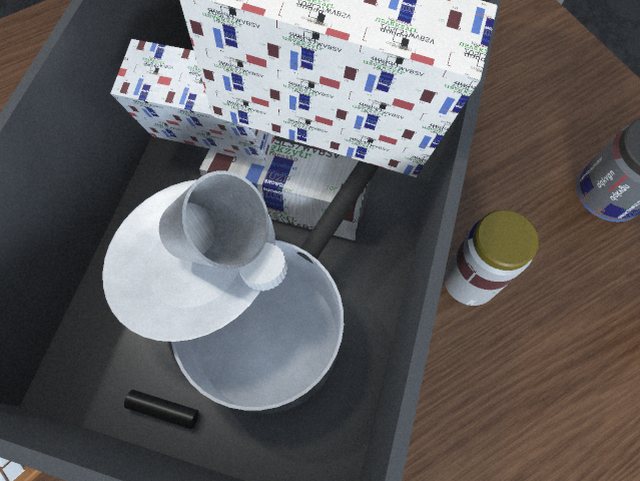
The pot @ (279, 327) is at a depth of 572 mm.
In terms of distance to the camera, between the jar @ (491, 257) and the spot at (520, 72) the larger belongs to the spot at (520, 72).
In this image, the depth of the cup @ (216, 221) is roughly 497 mm.
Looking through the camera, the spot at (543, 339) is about 570 mm away.
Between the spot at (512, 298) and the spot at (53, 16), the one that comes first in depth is the spot at (512, 298).
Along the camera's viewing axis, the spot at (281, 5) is 327 mm out.
